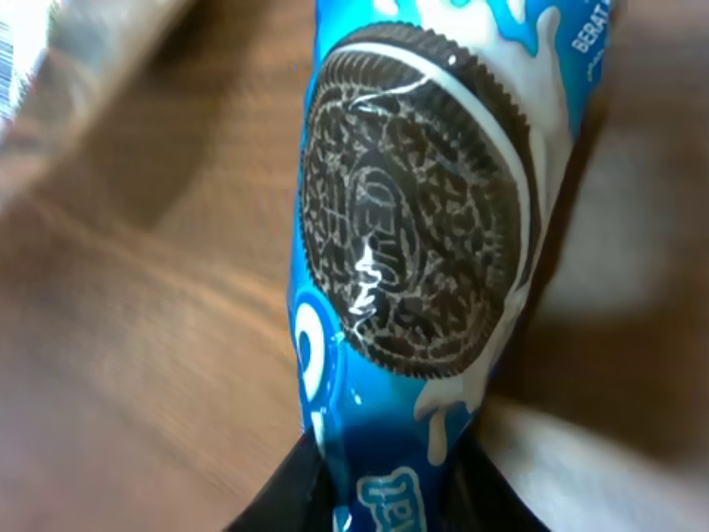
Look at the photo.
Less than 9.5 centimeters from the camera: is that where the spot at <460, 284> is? Yep.
